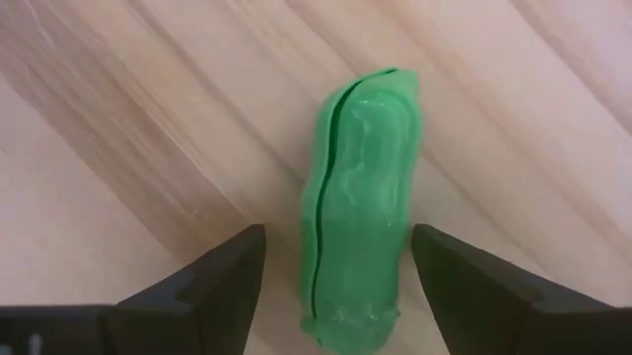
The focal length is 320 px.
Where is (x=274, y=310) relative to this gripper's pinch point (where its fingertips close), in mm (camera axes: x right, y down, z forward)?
(-25, 28, 5)

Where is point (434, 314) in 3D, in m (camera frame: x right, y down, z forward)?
(0.035, 0.039, 0.092)

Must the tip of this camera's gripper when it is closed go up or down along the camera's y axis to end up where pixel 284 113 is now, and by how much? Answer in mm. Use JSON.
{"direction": "up", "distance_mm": 41}

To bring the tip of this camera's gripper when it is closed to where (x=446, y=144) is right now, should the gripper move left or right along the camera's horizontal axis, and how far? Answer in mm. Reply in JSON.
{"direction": "right", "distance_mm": 36}

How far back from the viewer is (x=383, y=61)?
0.362 ft

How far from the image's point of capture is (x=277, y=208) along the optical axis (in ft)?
0.369

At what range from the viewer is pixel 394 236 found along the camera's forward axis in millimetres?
90

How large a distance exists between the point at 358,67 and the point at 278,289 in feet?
0.272

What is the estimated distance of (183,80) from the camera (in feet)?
0.364

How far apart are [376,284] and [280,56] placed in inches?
3.16

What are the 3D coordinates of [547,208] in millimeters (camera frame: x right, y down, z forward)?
(83, 10, 112)

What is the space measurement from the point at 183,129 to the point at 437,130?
3.50 inches

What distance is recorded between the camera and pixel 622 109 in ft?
0.363

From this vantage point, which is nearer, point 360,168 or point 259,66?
point 360,168

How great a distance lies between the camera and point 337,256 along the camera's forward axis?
89 millimetres

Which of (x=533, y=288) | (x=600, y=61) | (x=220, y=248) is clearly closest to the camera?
(x=533, y=288)

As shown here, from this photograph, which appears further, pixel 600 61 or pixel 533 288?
pixel 600 61

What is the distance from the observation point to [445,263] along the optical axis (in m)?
0.085

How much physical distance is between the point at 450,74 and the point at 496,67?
0.053 feet

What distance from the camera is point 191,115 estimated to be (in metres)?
0.111

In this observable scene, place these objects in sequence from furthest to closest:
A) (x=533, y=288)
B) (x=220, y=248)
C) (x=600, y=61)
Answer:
(x=600, y=61) > (x=220, y=248) > (x=533, y=288)

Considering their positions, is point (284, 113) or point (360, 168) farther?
point (284, 113)

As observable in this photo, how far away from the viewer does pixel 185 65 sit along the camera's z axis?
0.363 ft

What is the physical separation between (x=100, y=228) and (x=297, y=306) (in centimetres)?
7.6

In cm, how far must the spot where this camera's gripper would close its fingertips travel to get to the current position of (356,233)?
2.3

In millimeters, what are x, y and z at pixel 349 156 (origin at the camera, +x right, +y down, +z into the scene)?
(10, -6, 86)

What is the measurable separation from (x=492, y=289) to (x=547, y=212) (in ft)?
0.213
